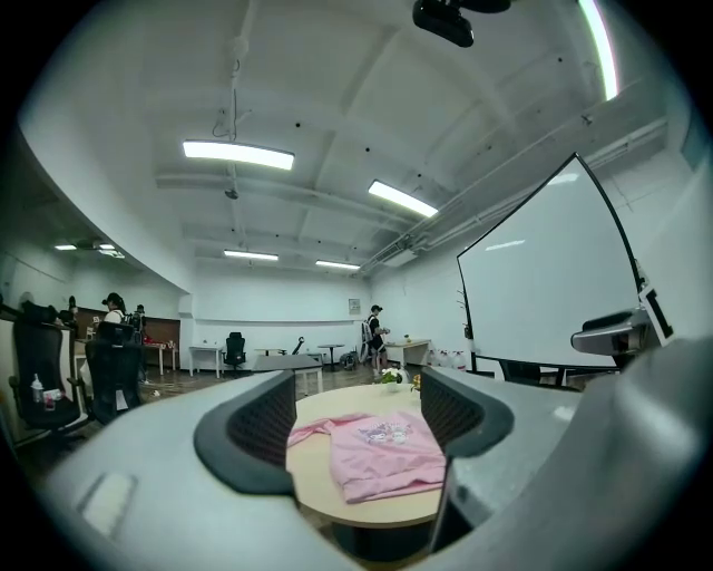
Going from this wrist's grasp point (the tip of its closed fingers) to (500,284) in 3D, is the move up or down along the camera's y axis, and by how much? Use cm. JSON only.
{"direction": "up", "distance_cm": 7.8}

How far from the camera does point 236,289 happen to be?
4172 mm

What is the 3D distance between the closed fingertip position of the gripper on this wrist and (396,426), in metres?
0.664

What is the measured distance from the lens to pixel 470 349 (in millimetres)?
1183

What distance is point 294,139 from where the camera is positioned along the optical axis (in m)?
1.785

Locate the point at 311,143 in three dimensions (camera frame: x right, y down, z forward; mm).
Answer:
(-669, -2043, 1885)

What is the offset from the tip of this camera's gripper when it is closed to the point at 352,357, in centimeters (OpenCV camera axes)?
(-18.9, 187.3, 439.4)

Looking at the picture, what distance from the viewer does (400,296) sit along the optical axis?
4.834 meters

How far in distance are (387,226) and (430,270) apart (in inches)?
59.28

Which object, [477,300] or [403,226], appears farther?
[403,226]

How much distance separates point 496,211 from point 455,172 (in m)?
1.007

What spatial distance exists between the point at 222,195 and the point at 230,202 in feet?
0.671

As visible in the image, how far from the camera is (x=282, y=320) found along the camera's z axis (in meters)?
4.616

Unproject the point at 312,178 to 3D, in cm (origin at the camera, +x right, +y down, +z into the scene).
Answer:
(-77.9, -183.6, 247.6)

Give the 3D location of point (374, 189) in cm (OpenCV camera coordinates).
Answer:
(19.6, -123.5, 190.4)

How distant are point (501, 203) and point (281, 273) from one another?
5.521 meters

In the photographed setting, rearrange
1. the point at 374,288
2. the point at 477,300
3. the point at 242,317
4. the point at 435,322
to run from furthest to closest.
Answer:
the point at 374,288
the point at 242,317
the point at 435,322
the point at 477,300

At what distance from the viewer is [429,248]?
11.645 feet

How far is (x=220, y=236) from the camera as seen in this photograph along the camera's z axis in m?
3.142

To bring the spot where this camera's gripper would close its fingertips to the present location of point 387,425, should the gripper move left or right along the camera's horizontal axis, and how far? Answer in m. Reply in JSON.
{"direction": "right", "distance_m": 0.104}

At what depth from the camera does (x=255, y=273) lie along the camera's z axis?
4523 mm

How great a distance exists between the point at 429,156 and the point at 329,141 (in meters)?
1.571

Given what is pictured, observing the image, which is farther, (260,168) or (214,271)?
(214,271)

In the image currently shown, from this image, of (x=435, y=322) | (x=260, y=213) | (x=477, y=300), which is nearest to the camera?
(x=477, y=300)

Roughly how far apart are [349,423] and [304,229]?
367.2 cm

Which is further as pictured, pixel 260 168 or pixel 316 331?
pixel 316 331

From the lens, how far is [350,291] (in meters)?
5.877
